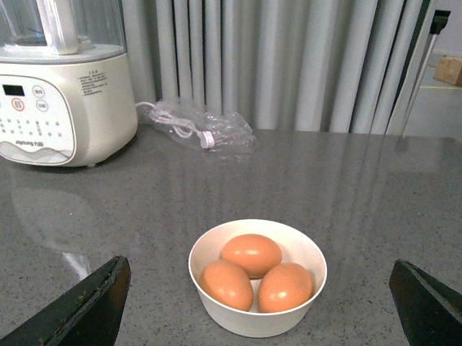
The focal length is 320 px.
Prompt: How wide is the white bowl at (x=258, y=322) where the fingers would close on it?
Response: approx. 115 millimetres

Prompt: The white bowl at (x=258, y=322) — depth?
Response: approx. 244 millimetres

